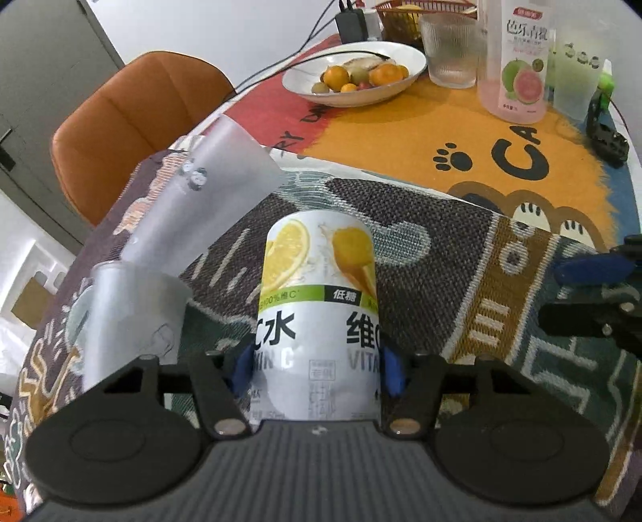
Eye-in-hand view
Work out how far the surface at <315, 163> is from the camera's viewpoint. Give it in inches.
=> It's roughly 10.5in from the lens.
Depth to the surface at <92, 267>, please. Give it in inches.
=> Depth: 12.1in.
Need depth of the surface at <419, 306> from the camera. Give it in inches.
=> It's 7.2in away.
